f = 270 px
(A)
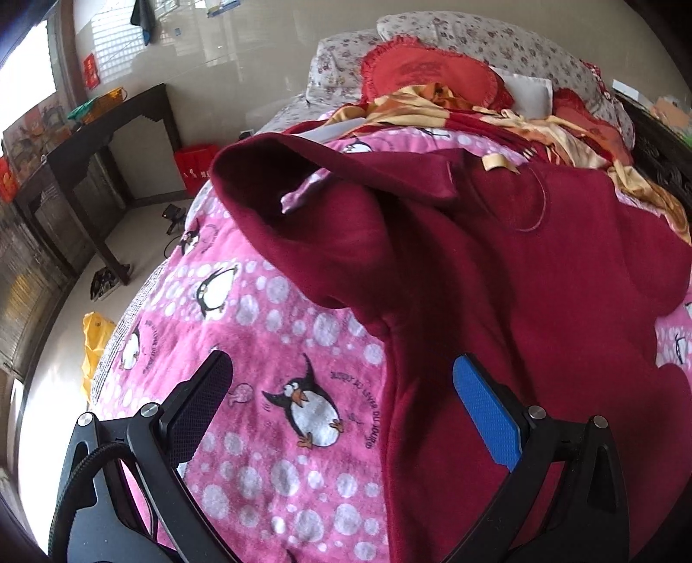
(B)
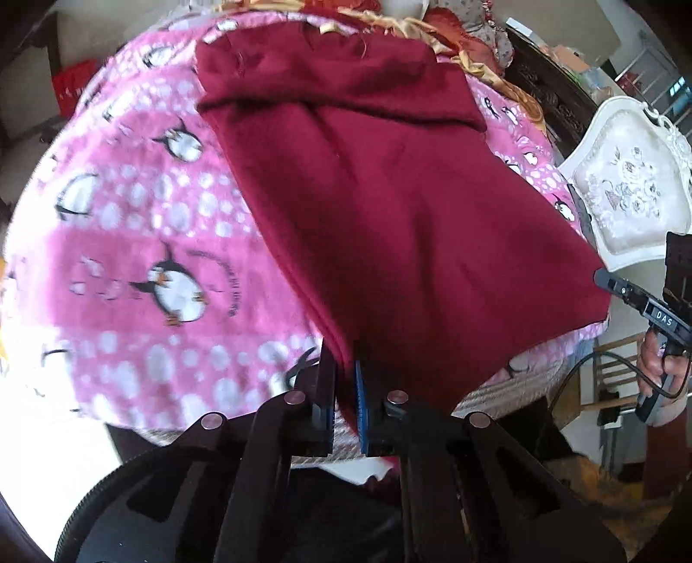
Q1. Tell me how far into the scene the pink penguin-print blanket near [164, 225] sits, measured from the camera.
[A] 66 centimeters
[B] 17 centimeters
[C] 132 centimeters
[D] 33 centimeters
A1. B

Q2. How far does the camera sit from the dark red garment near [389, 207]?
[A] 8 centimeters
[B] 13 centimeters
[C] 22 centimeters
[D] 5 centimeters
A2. C

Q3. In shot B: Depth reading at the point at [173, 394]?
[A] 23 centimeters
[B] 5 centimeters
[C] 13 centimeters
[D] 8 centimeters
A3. C

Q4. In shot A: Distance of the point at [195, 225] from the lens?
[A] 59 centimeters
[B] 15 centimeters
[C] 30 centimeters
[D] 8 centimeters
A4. C

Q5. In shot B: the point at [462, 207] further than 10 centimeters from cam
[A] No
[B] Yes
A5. B

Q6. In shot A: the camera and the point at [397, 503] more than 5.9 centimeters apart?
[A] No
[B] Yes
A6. B

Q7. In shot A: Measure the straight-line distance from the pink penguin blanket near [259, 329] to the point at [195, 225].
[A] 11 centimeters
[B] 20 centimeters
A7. B

